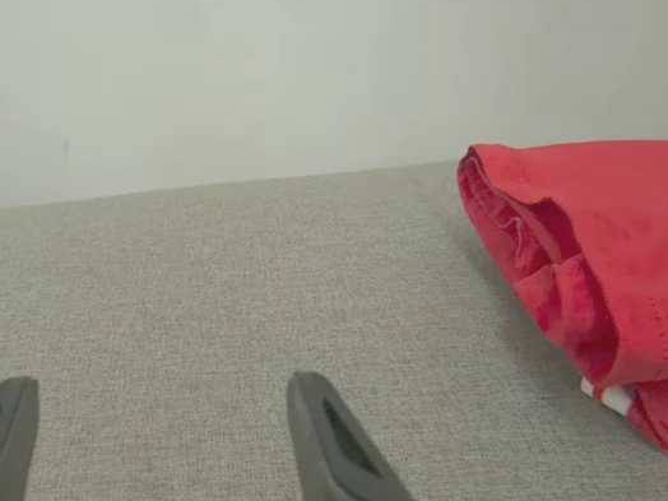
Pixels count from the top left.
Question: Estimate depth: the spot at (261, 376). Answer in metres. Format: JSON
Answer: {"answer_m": 0.248}

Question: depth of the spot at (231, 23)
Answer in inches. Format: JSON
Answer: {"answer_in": 22.8}

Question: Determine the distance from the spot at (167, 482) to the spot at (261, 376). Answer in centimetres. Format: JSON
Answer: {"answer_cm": 6.3}

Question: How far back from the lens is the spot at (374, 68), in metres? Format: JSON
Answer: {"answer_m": 0.614}

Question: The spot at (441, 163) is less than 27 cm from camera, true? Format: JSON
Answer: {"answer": false}

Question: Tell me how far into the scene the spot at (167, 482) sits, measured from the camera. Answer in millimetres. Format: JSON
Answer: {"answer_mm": 198}

